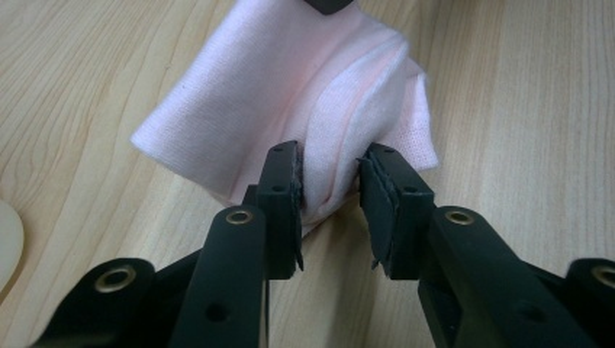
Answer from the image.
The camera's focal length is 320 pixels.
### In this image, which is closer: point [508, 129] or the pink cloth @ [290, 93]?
The pink cloth @ [290, 93] sits closer.

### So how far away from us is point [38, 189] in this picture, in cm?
About 14.0cm from the camera.

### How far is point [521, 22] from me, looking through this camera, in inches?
It's roughly 5.6in from the lens.

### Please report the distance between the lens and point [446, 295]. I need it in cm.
About 6.6cm.

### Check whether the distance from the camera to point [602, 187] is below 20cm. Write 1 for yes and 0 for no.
1

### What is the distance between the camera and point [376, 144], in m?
Estimated at 0.090m.

